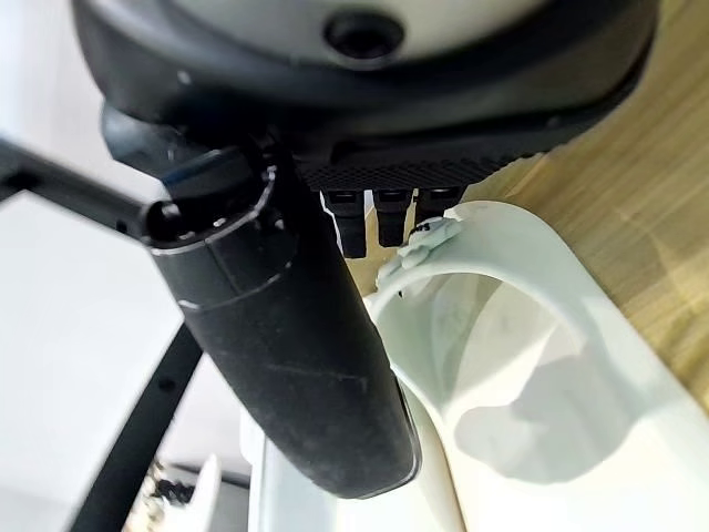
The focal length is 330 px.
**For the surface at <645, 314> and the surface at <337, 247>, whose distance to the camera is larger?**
The surface at <645, 314> is the more distant one.

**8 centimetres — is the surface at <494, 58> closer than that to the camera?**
Yep

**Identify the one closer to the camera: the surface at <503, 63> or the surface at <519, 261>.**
The surface at <503, 63>.

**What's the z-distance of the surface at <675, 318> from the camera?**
It's 14 centimetres away.

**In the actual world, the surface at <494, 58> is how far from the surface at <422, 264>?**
Approximately 11 centimetres.

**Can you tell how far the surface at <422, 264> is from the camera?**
The surface at <422, 264> sits about 15 centimetres away.

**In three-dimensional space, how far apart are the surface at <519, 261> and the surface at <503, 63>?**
Around 12 centimetres, point to point.

